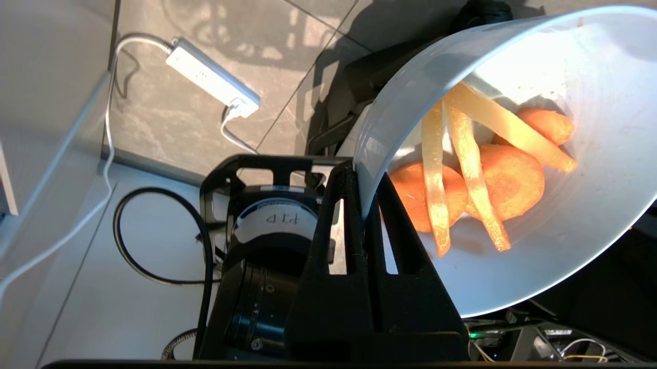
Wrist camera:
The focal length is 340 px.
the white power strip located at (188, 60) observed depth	28 inches
